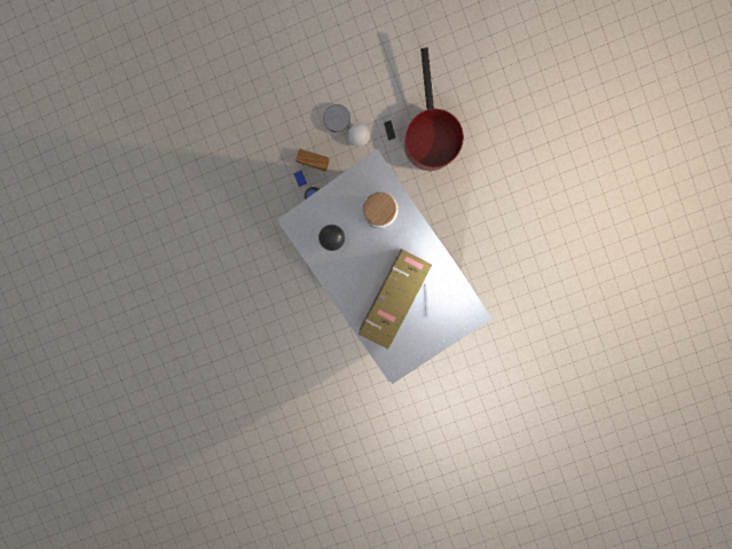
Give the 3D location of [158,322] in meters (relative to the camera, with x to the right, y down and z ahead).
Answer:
(-0.685, 0.158, 1.680)

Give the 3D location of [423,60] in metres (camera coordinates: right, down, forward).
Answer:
(0.162, -0.611, 1.502)

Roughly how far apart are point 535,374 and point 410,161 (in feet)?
2.58

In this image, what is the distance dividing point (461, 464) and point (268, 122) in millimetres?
1268

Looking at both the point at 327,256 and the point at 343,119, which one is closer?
the point at 327,256

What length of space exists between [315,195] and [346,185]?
0.07m

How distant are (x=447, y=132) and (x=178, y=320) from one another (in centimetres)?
105.2

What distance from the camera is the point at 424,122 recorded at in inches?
63.96

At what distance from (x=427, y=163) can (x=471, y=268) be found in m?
0.36

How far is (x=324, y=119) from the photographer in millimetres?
1597

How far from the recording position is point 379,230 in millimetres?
1177

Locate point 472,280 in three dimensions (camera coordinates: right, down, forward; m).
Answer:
(0.337, 0.018, 1.659)

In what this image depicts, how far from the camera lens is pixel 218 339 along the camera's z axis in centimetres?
168.1

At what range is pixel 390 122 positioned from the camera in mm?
1601

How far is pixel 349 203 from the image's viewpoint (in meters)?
1.17

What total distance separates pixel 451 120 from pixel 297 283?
2.265ft

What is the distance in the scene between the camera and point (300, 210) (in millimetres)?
1176

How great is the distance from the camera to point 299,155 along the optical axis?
5.242 ft

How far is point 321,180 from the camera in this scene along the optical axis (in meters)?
1.64
